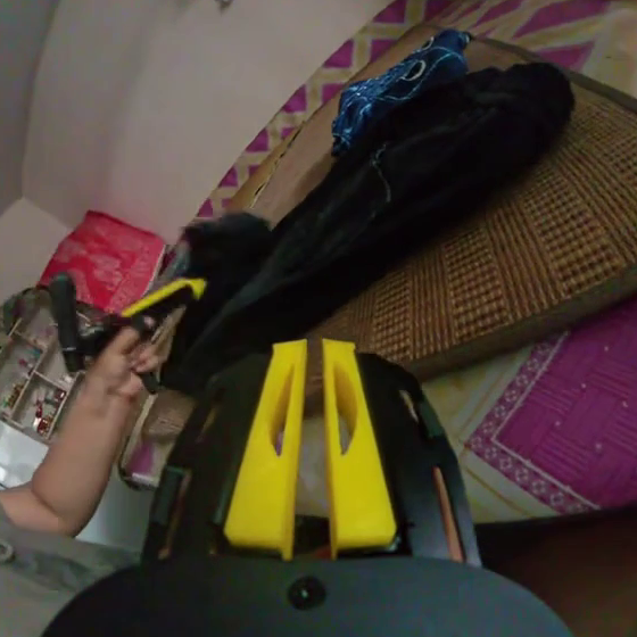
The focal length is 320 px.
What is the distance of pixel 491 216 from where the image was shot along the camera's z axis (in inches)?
9.31

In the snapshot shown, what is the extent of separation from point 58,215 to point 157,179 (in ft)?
5.82

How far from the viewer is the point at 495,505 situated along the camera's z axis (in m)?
0.14

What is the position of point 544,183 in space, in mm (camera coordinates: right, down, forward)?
(175, -109, 208)

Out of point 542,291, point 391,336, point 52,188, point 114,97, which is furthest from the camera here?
point 52,188

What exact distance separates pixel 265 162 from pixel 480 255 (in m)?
2.30

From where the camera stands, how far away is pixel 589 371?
13.6 centimetres

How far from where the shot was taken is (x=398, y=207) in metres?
0.28

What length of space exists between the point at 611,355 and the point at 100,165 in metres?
3.69

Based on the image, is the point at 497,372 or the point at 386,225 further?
the point at 386,225

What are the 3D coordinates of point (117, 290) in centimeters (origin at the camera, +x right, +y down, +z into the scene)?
(-199.5, -31.0, 289.7)

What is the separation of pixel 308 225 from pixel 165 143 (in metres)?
2.65

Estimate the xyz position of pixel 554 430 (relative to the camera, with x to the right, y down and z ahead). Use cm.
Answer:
(12.3, 5.5, 13.6)

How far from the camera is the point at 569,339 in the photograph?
0.15 m

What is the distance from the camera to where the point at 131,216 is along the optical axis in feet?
10.06

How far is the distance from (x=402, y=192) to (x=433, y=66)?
13.37 inches

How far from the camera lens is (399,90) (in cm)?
46.2

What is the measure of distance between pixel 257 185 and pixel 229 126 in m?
1.05

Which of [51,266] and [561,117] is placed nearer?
[561,117]

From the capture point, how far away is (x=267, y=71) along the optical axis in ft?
6.07

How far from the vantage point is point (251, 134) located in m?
2.24

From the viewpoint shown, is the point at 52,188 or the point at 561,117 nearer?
the point at 561,117

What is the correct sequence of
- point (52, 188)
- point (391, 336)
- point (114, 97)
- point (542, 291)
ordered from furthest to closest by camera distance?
point (52, 188) → point (114, 97) → point (391, 336) → point (542, 291)
